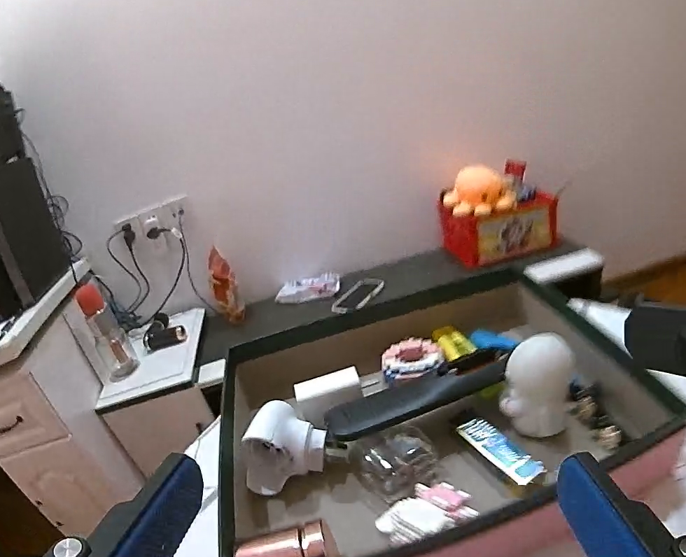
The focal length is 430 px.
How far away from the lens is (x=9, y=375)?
705 mm

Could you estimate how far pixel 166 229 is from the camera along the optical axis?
120.7 cm

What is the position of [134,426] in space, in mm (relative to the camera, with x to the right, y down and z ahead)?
(-553, 367, 987)

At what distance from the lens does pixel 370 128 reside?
1.248 meters

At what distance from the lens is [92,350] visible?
1011mm

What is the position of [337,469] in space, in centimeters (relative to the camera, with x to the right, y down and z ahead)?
(-0.5, 12.8, 27.1)

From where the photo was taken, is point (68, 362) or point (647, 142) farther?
point (647, 142)

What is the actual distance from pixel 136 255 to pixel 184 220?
186mm

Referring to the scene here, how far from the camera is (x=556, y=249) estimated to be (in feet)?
4.017

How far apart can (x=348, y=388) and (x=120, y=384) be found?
95.1 centimetres

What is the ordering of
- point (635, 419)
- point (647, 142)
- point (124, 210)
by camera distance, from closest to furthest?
1. point (635, 419)
2. point (124, 210)
3. point (647, 142)

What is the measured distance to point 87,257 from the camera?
118.8 cm

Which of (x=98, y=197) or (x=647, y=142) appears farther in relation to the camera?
(x=647, y=142)

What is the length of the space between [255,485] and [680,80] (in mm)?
2193

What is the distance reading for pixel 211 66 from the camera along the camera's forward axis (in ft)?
3.574

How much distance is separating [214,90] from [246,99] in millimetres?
97

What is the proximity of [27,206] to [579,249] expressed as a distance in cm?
160.3

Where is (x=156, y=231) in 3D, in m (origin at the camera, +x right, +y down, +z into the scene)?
(-0.553, -0.149, 1.195)

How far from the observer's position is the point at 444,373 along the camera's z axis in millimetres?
303

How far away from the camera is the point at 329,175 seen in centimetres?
127.6

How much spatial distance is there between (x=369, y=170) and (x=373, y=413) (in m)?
1.099

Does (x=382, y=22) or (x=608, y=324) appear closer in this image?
(x=608, y=324)

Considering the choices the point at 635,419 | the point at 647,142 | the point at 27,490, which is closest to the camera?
the point at 635,419
